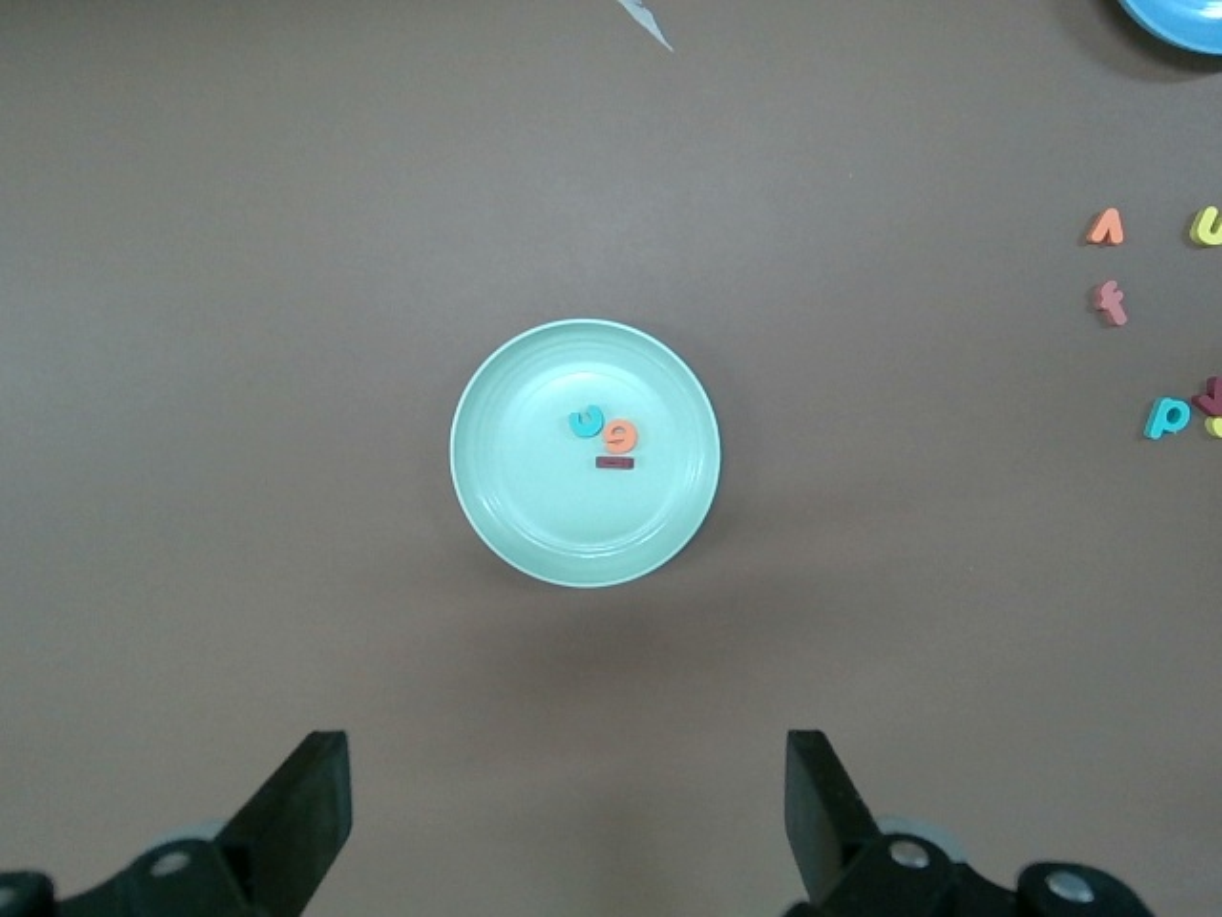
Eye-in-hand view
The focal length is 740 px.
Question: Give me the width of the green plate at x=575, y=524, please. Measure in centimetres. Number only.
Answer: 19.5

